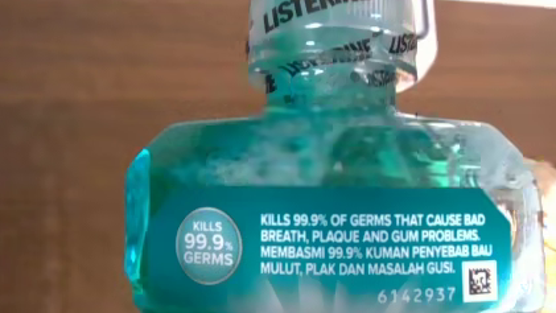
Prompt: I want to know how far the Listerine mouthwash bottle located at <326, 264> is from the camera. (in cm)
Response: 6.2

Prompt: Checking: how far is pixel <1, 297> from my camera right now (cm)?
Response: 37.7

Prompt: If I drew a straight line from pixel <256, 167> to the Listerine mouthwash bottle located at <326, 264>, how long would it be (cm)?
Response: 1.8

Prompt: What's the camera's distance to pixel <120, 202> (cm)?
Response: 41.9

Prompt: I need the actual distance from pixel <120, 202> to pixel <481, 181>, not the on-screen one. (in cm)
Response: 39.9

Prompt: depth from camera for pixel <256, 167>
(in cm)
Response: 6.8

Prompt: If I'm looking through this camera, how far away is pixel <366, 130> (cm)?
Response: 6.8

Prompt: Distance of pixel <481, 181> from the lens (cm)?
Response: 6.3

